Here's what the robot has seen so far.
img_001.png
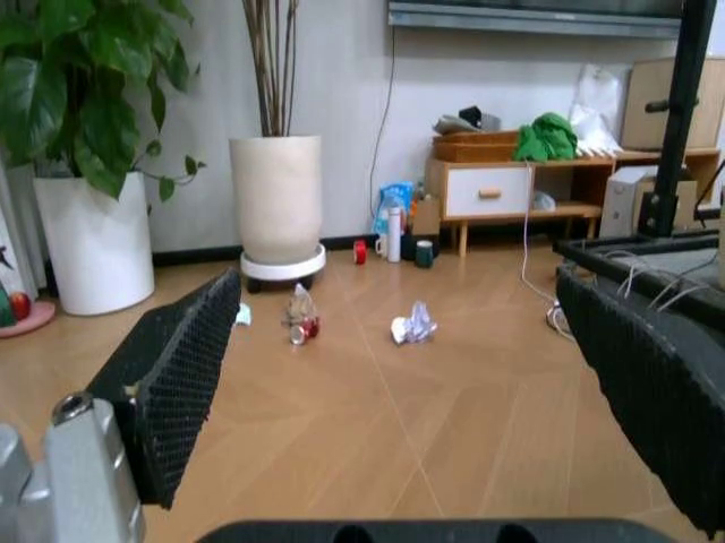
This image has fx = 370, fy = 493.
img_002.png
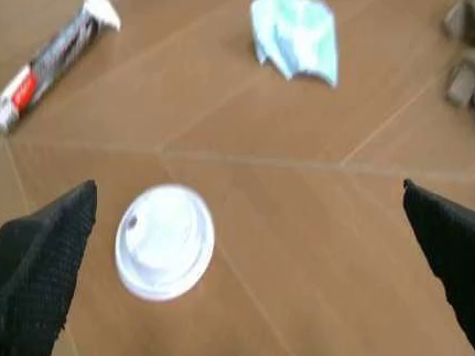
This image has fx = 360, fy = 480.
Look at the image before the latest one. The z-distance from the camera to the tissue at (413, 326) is 1.28 m.
